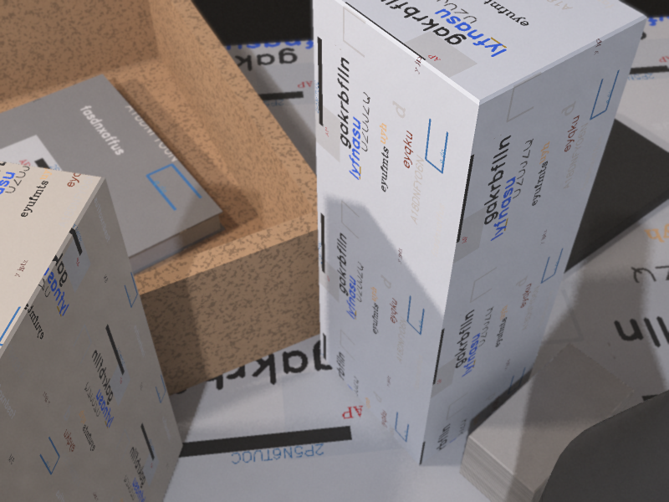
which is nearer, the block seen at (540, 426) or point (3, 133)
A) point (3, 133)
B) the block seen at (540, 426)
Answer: B) the block seen at (540, 426)
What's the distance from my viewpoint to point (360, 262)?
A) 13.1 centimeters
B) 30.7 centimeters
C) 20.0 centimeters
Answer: B) 30.7 centimeters
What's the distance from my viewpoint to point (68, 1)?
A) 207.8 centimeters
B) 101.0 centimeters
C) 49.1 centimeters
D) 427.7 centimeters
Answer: C) 49.1 centimeters
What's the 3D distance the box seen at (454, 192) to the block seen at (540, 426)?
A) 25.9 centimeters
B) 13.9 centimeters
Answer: B) 13.9 centimeters
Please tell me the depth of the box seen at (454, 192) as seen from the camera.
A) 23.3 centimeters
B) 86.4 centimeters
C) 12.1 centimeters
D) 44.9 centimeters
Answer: A) 23.3 centimeters
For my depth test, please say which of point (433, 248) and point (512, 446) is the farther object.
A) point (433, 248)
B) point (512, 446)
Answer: B) point (512, 446)
